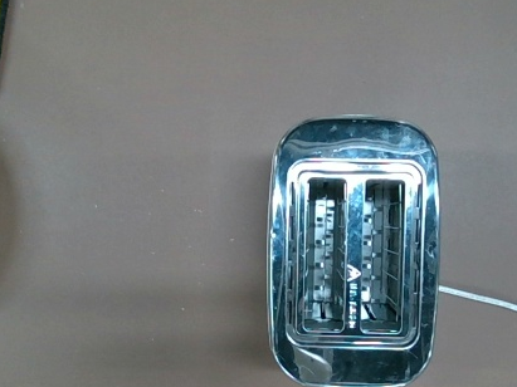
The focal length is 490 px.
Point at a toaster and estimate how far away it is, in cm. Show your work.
Pixel: (355, 248)
Opposite edges: (268, 254), (439, 254)
Apparent size = 439 - 268 = 171 px
Physical size ~ 15.5 cm
Distance from the camera = focal length * physical size / apparent size = 490 * 15.5 / 171 = 44.4 cm
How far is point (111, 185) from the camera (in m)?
0.625
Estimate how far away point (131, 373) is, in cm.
63.3
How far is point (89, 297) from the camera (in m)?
0.631
